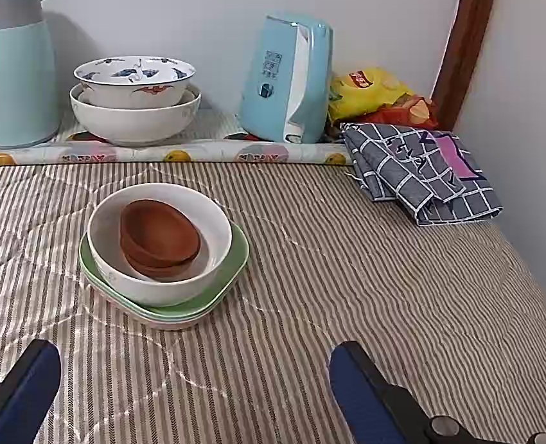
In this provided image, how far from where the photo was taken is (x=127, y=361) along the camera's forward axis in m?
0.29

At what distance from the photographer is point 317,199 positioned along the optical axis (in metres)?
0.55

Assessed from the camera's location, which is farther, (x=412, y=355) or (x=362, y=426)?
(x=412, y=355)

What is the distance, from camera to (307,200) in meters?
0.54

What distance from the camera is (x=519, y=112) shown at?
67.3cm

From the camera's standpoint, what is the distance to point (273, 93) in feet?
1.91

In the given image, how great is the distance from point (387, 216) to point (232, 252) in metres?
0.28

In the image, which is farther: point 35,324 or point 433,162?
point 433,162

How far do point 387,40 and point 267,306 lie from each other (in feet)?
2.08

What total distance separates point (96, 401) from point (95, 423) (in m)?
0.02

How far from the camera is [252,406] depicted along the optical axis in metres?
0.29

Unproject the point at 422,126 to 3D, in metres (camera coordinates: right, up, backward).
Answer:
(0.272, 0.167, -0.656)

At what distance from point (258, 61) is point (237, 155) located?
0.16m

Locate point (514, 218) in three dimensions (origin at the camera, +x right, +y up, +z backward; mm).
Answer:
(507, 14, -710)

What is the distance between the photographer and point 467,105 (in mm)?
809

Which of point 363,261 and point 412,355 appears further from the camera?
point 363,261

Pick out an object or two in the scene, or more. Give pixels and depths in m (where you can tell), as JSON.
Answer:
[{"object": "larger white bowl", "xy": [138, 124], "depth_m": 0.481}, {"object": "blue kettle", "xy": [288, 79], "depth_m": 0.566}, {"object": "blue-patterned bowl", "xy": [135, 76]}, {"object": "folded checked cloth", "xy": [419, 173]}, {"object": "light blue thermos jug", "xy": [16, 69], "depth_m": 0.421}]

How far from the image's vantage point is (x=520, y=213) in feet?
2.28
